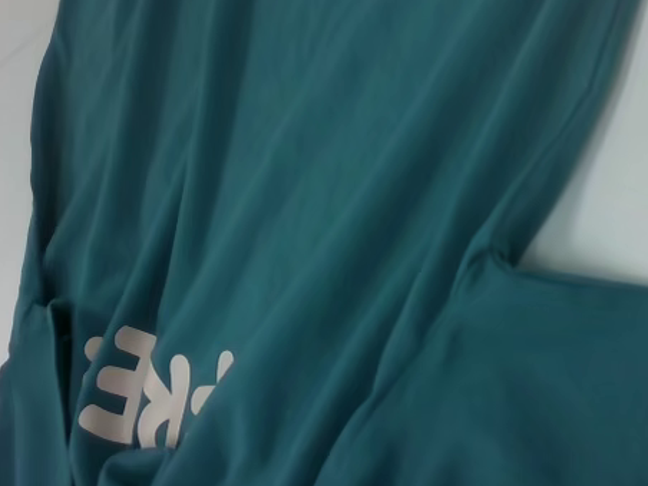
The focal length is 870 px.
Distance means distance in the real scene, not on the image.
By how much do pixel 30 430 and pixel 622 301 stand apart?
0.350 metres

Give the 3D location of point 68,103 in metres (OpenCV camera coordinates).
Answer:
(-0.171, -0.093, 0.587)

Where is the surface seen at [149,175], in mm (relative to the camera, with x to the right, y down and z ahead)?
(-93, -36, 465)

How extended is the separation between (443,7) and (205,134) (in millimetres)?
142

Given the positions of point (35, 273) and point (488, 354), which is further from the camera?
point (35, 273)

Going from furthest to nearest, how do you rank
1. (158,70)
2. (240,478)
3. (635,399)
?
(158,70), (240,478), (635,399)

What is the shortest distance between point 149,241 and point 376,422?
0.606 feet

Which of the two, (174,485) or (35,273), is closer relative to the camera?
(174,485)

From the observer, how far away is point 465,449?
24.8 cm

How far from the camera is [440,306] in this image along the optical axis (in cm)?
26.6

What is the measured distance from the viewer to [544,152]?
10.05 inches

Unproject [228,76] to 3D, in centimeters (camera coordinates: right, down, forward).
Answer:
(-4.5, -7.9, 41.7)

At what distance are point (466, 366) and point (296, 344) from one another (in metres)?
0.082

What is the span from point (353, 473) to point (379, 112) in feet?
0.435

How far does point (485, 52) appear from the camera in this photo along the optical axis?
0.283 metres

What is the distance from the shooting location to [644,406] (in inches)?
8.37

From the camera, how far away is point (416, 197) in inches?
11.50

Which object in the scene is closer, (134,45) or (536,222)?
(536,222)

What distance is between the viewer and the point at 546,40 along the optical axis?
0.260 meters

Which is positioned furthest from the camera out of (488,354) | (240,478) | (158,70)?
(158,70)

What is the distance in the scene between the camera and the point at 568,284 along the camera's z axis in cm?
23.6

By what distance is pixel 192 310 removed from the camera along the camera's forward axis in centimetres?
38.6

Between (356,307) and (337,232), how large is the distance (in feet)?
0.099
